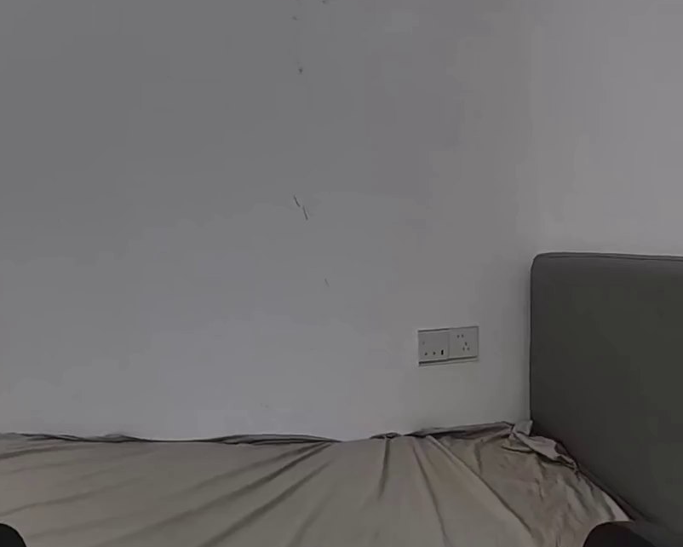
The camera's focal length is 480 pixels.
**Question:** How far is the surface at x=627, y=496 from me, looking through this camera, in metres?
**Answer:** 0.814 m

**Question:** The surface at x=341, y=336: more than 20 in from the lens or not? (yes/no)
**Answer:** yes

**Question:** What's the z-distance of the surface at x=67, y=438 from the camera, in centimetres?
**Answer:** 127.5 cm

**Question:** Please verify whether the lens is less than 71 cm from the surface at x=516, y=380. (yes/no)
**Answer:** no

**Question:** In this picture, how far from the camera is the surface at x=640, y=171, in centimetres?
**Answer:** 88.0 cm

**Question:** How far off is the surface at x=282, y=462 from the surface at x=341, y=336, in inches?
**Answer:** 14.8 in

